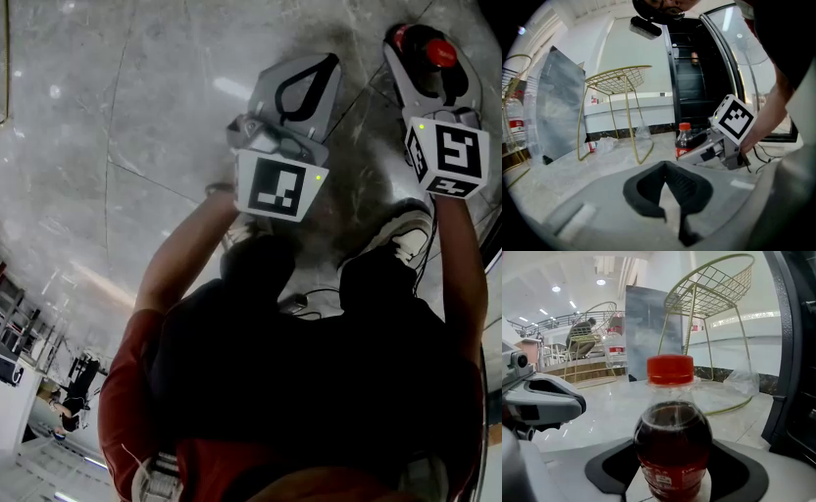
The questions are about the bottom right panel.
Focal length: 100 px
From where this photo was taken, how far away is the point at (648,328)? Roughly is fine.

814 millimeters

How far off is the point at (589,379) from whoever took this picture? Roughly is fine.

1143 millimeters

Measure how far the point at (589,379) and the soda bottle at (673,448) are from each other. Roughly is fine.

1383 millimeters

